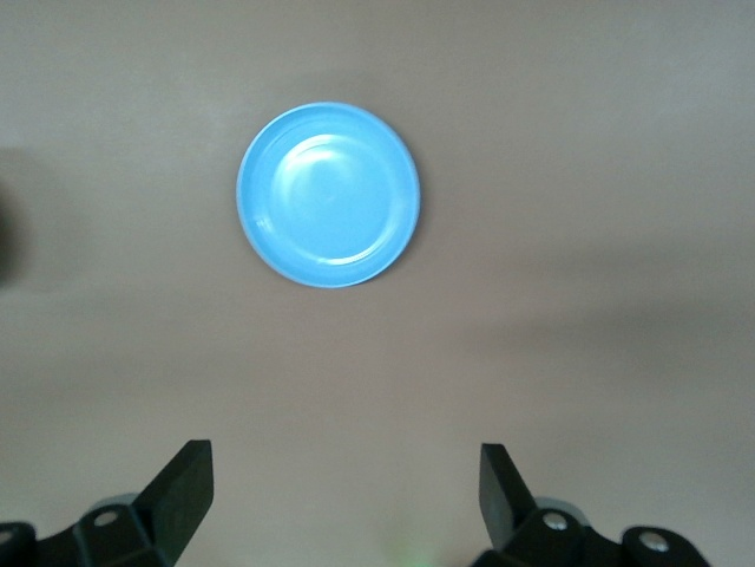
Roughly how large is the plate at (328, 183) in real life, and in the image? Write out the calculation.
True span ≈ 20.1 cm
Edges: (328, 103), (328, 287)
Apparent span = 287 - 103 = 184 px
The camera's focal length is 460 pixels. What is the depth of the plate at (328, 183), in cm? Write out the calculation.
Distance = focal length · true span / apparent span = 460 · 20.1 / 184 = 50.2 cm
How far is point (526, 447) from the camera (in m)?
0.581
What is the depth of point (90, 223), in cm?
54.9
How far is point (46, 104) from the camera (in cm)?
51.8
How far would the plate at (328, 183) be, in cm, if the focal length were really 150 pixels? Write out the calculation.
Distance = focal length · true span / apparent span = 150 · 20.1 / 184 = 16.4 cm
